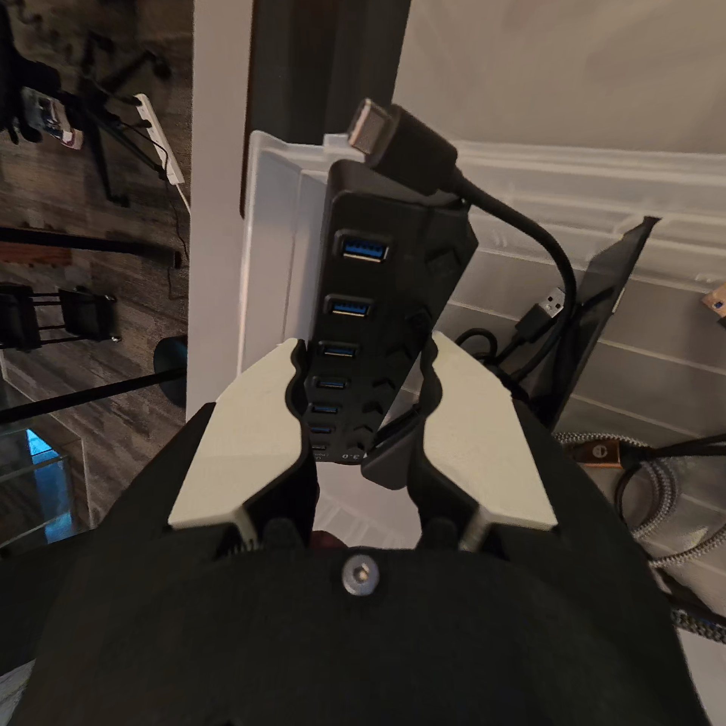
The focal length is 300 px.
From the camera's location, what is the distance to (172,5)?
1.175 m

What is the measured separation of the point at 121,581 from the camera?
52mm

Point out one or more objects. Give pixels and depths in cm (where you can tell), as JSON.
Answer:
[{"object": "black USB hub", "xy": [377, 275], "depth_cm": 10.1}, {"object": "clear plastic bin", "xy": [589, 177]}, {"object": "free plug", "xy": [393, 133], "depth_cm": 6.9}, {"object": "black divider", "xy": [601, 314], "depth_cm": 11.0}, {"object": "black USB plug", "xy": [546, 314], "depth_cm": 16.2}]

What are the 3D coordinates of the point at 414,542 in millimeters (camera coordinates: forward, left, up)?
(202, -34, -119)

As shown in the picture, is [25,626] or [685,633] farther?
[25,626]

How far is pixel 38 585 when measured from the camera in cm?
53.4

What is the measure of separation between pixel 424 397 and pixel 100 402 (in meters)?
2.758

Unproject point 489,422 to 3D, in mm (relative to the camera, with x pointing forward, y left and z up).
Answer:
(83, -34, -16)

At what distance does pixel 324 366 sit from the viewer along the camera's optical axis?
0.422 ft

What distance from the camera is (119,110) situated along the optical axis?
4.529 ft

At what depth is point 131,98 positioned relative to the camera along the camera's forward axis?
3.312 ft

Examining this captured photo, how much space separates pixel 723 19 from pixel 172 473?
265 mm

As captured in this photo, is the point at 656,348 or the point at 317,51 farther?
the point at 317,51

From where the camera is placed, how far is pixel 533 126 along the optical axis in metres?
0.163

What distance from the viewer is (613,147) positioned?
0.152 m

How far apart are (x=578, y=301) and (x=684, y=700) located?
0.150m

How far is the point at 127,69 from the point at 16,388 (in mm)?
3059

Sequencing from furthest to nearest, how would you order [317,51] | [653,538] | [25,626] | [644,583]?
[25,626] > [317,51] > [653,538] > [644,583]
